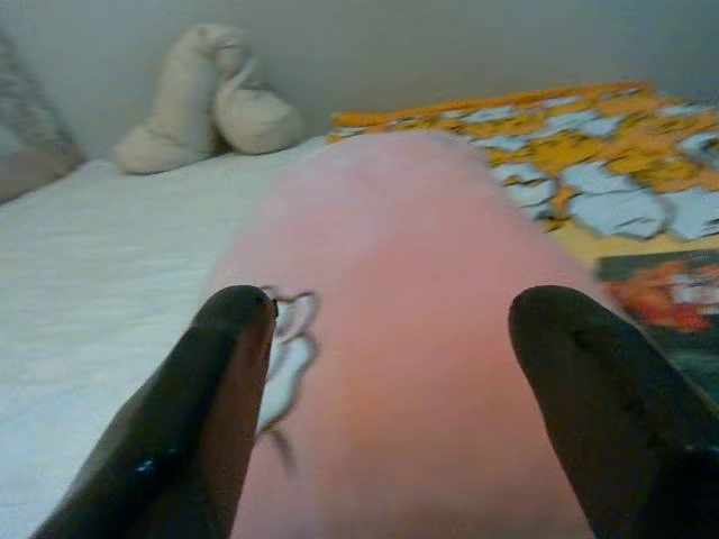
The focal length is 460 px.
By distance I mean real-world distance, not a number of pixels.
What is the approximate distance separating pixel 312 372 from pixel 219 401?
4.70 inches

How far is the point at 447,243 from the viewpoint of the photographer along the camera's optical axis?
22.0 centimetres

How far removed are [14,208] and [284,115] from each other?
64.6 cm

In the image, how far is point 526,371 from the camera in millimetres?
100

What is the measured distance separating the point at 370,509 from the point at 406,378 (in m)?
0.046

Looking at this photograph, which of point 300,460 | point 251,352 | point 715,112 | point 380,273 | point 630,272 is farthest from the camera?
point 715,112

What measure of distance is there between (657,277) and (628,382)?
13.83 inches

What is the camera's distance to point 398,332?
0.600 feet

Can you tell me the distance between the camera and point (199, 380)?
0.213 feet

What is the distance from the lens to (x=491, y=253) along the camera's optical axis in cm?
21.2

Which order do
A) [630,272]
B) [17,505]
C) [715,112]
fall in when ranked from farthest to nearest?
[715,112] > [630,272] > [17,505]

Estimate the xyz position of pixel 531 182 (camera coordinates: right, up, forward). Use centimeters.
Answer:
(25.0, 12.2, 65.3)

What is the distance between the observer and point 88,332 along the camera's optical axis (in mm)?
483

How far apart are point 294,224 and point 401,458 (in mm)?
161

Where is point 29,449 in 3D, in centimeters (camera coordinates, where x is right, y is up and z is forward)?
(-24.9, -13.8, 33.8)

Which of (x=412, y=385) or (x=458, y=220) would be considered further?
(x=458, y=220)

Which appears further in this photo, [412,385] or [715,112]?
[715,112]

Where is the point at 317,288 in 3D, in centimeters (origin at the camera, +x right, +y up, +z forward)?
(-2.0, -1.0, 21.6)

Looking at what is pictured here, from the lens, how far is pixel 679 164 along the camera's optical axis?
62.1 cm

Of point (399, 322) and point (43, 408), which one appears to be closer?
point (399, 322)

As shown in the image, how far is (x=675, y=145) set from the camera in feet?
2.263

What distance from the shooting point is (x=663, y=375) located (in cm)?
6.5

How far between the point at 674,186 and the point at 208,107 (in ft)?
3.248
